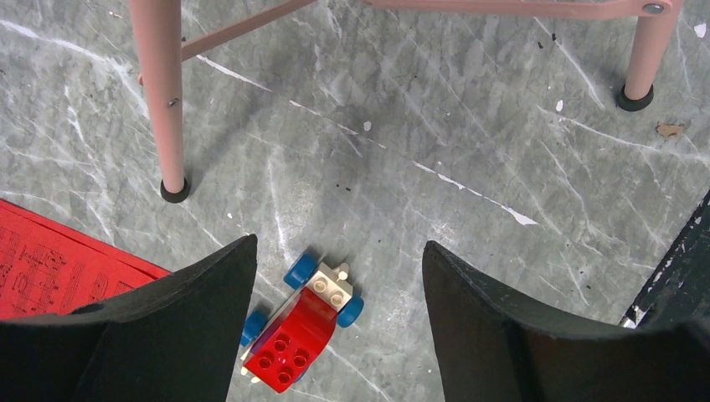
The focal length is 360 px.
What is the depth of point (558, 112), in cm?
26.5
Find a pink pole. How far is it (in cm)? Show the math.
Position in the image: (654, 28)
Edges: (633, 48), (662, 57)
Size in the image = √((662 − 633)² + (57 − 48)²) = 30 px
True size ≈ 2.0 cm
Depth = focal length × true size / size in the image = 360 × 2.0 / 30 = 24.0 cm
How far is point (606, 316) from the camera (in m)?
0.292
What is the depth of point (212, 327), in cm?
10.3
